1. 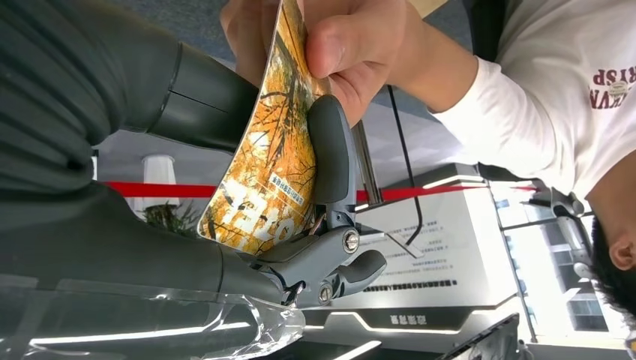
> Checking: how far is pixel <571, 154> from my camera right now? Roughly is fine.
Around 597 millimetres
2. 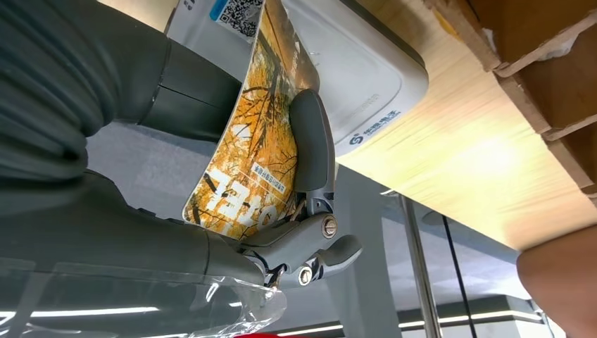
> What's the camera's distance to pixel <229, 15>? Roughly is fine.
Around 131 millimetres
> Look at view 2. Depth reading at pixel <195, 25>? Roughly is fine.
Around 134 millimetres
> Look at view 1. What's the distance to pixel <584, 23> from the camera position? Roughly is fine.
Around 570 millimetres
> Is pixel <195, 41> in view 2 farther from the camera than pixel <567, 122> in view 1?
No
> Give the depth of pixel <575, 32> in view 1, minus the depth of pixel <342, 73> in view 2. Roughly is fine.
419 millimetres
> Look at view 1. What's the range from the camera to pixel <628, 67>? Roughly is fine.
Around 553 millimetres
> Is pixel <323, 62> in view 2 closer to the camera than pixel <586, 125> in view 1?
Yes
